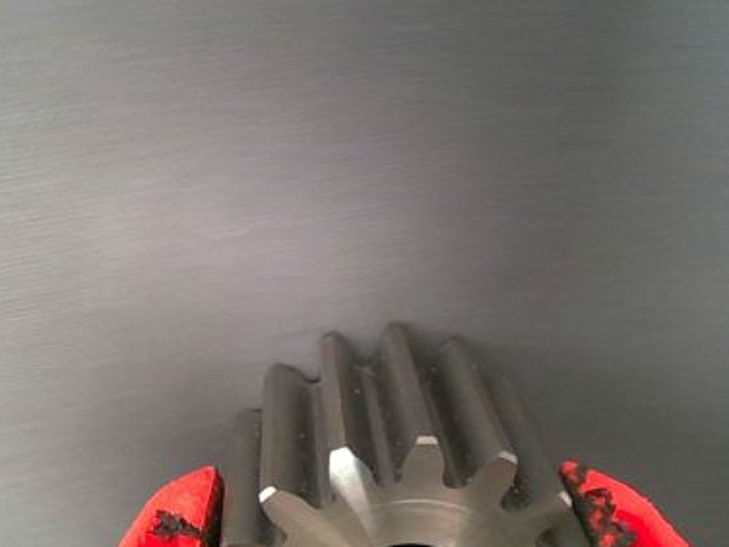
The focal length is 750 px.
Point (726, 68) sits 0.090 m from the camera.
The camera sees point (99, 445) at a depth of 0.099 m.
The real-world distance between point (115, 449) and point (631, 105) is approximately 0.080 m.
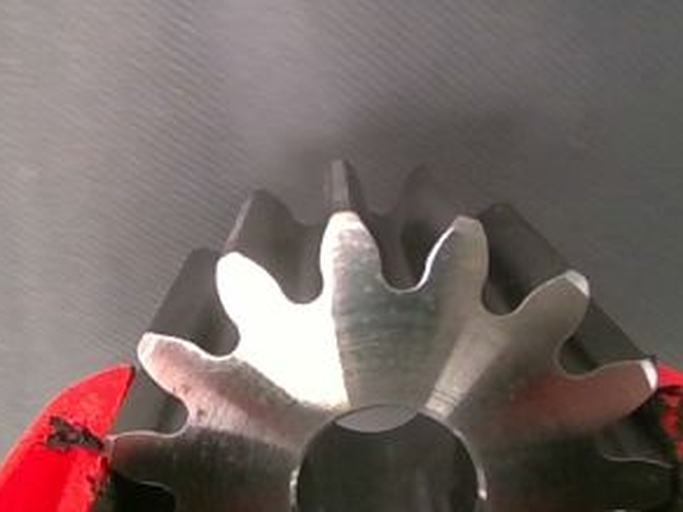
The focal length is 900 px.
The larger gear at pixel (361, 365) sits 0.076 m from the camera.
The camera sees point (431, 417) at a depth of 0.077 m.
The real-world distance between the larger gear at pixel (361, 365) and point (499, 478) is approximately 0.016 m.
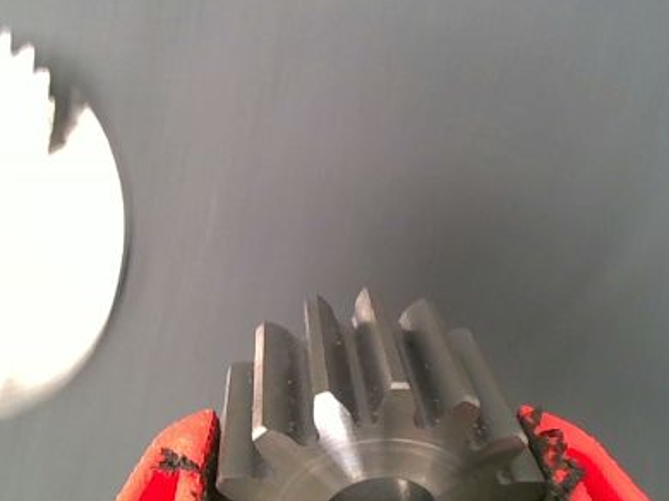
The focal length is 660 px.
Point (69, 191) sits 0.231 m from the camera.
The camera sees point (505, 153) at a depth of 0.232 m.
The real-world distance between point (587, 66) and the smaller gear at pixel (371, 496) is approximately 0.188 m.
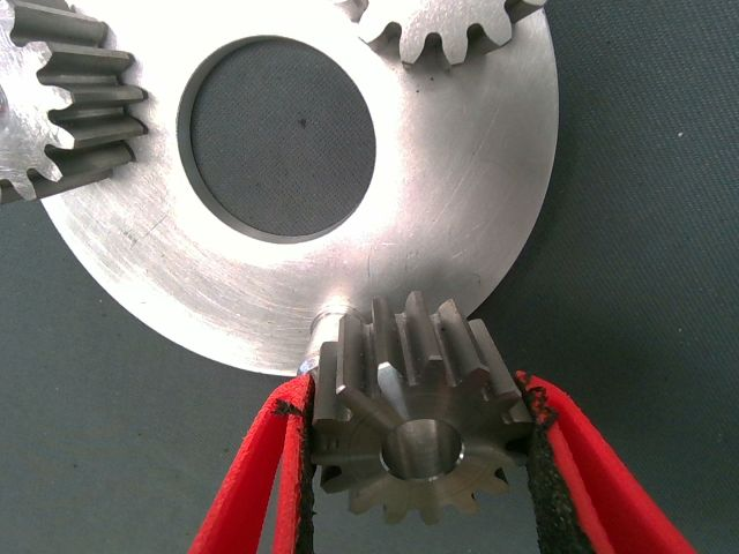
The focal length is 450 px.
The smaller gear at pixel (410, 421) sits 0.084 m from the camera.
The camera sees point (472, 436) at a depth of 0.082 m.
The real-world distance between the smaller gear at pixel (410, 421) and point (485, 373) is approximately 0.018 m.
